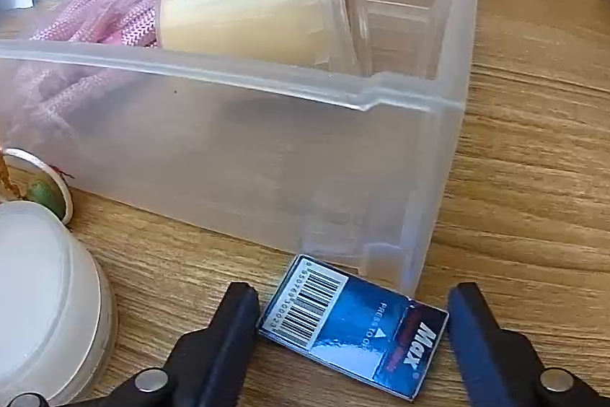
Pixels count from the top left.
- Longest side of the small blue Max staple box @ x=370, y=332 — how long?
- around 0.047 m
